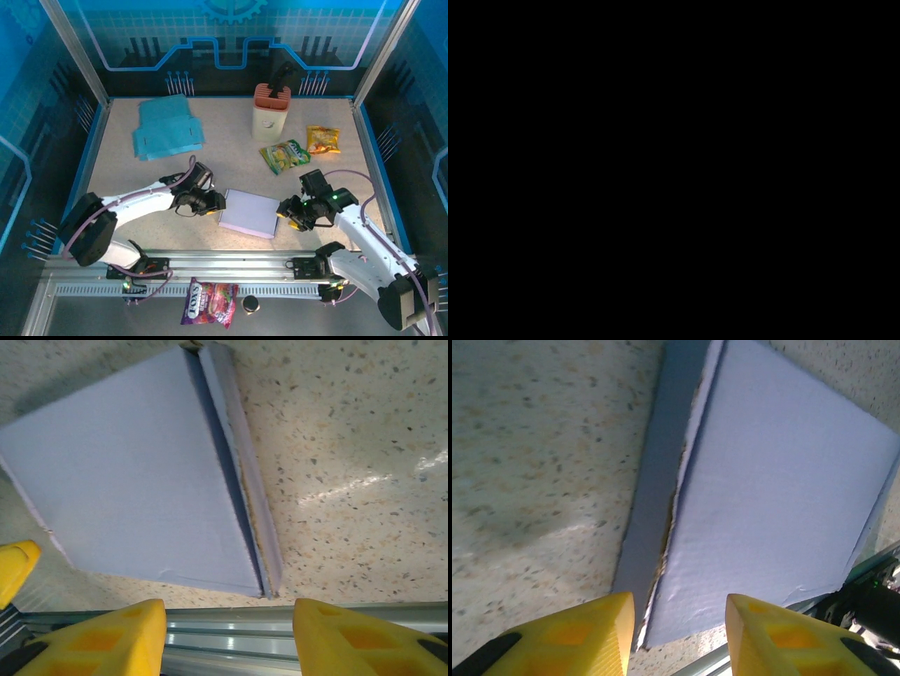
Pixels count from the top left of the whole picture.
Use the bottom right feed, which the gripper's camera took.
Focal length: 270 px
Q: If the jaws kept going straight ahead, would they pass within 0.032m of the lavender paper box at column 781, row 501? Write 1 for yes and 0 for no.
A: 0
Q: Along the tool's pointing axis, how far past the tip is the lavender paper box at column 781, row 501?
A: 0.062m.
